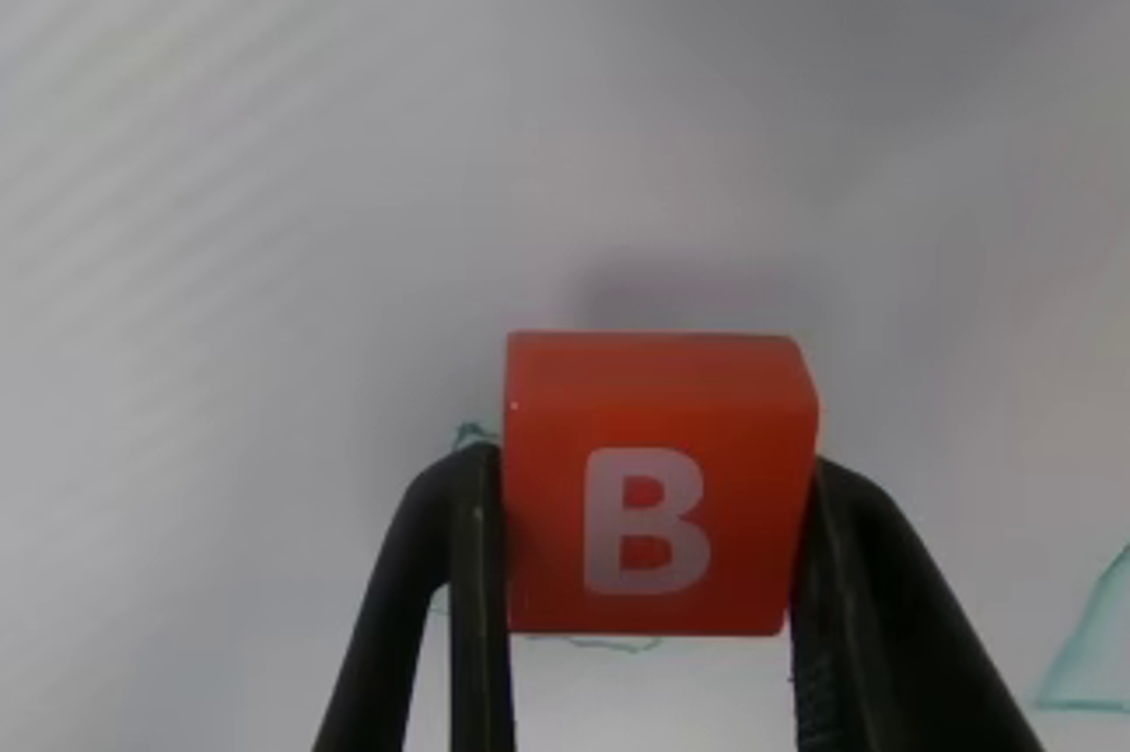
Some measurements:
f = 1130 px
> distance camera the block at x=659, y=421
Around 11.1 cm.
> What's the block at x=659, y=421's width?
Approximately 3.1 cm.
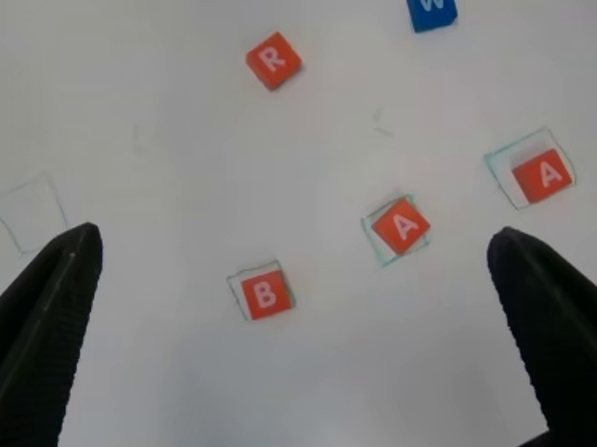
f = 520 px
> distance camera the block at x=272, y=60
Around 38.3 cm.
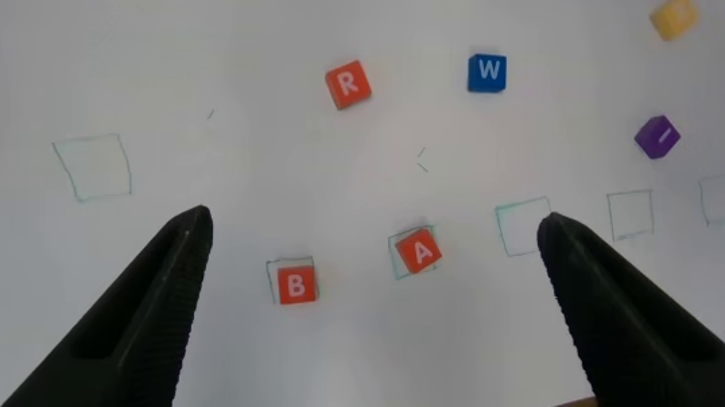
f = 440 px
> distance camera the block at x=348, y=82
Around 36.2 cm.
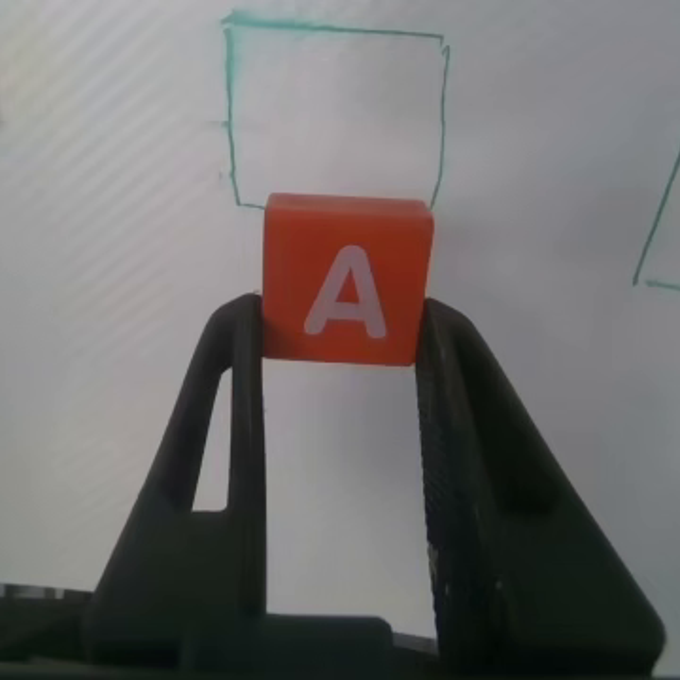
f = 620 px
> distance camera the block at x=346, y=244
Around 11.1 cm.
